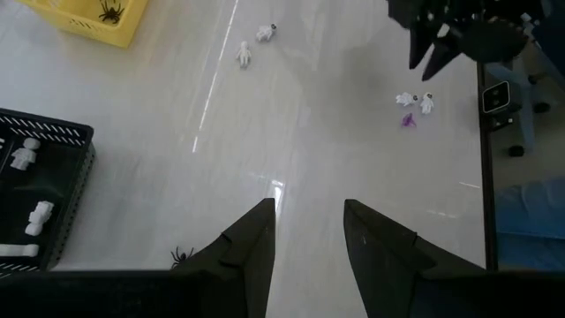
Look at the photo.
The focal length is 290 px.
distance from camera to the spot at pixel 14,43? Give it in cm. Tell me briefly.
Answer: 34.0 cm from the camera.
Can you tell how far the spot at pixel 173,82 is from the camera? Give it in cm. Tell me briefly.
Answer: About 37.2 cm.
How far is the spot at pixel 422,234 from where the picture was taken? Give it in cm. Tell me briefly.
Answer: The depth is 40.0 cm.
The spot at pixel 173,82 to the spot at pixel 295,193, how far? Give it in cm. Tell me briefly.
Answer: Somewhere around 21.5 cm.
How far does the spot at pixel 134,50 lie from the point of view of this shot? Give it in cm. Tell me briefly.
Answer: Approximately 37.1 cm.
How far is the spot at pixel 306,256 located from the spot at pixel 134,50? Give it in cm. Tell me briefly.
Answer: It's about 34.6 cm.
